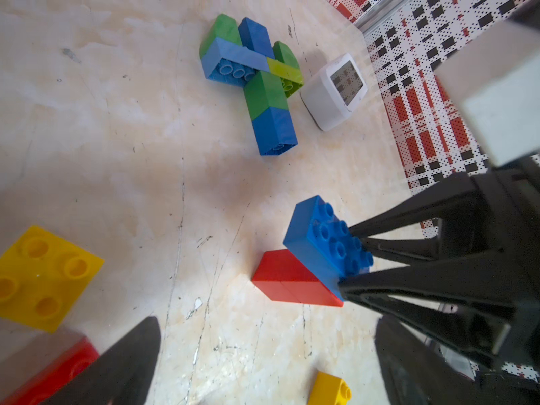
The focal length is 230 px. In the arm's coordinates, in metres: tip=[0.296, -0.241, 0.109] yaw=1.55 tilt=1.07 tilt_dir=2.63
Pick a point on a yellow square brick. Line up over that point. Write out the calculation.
Yellow square brick: at (28, 289)
Going straight down, the gripper lands at: (179, 319)
Gap right in the image: about -0.079 m
Gap up in the image: about 0.013 m
Image right, in the arm's axes = (cos(yaw), sin(yaw)) = (cos(1.55), sin(1.55)) = (0.021, 1.000)
Image up, in the arm's axes = (-sin(yaw), cos(yaw)) = (-1.000, 0.021)
Move = gap right * image right + gap up * image up = -0.079 * (0.021, 1.000) + 0.013 * (-1.000, 0.021) = (-0.015, -0.079) m
Target = tip + move = (0.296, -0.241) + (-0.015, -0.079) = (0.281, -0.320) m
Distance to move = sqrt((-0.015)^2 + (-0.079)^2) = 0.080 m
Already lined up (within 0.02 m)? 0.080 >= 0.02, so no
